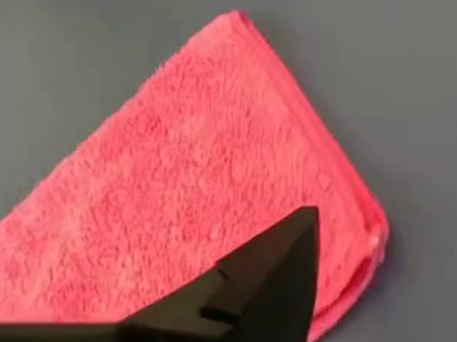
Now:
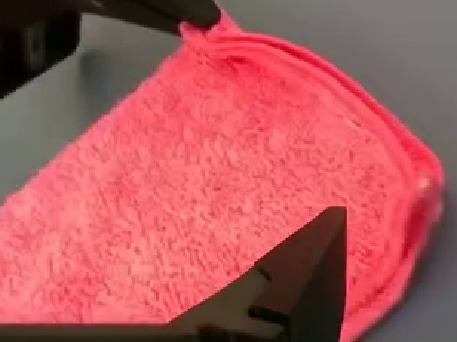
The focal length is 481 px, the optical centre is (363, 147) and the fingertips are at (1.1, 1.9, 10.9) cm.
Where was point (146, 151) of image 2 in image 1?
[128, 171]
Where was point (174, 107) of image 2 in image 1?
[153, 127]
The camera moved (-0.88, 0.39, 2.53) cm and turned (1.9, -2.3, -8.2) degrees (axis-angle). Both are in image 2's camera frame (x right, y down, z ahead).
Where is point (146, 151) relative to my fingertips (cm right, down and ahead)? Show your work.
Match in image 1: (128, 171)
Lens distortion: small
With the camera's turn undone = (128, 171) rotated by (-1.9, 2.3, 8.2) degrees = (149, 155)
Parallax in y = 155 - 151 = 4 px, too small to triangulate
Depth by eye ≈ 19.5 cm
Right of the camera = (x - centre x) · depth / focal length = (146 - 363) · 19.5 / 481 = -8.8 cm
Down from the camera = (y - centre y) · depth / focal length = (151 - 147) · 19.5 / 481 = 0.2 cm
From the fingertips = (right, down, depth) - fingertips = (-8.8, 0.2, 19.5) - (1.1, 1.9, 10.9) = (-9.9, -1.7, 8.6) cm
Between the fingers? no
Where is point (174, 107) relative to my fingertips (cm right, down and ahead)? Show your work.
Match in image 1: (153, 127)
Lens distortion: small
With the camera's turn undone = (153, 127) rotated by (-1.9, 2.3, 8.2) degrees = (180, 115)
Parallax in y = 115 - 107 = 8 px, too small to triangulate
Depth by eye ≈ 19.7 cm
Right of the camera = (x - centre x) · depth / focal length = (174 - 363) · 19.7 / 481 = -7.7 cm
Down from the camera = (y - centre y) · depth / focal length = (107 - 147) · 19.7 / 481 = -1.6 cm
From the fingertips = (right, down, depth) - fingertips = (-7.7, -1.6, 19.7) - (1.1, 1.9, 10.9) = (-8.8, -3.5, 8.8) cm
Between the fingers? no
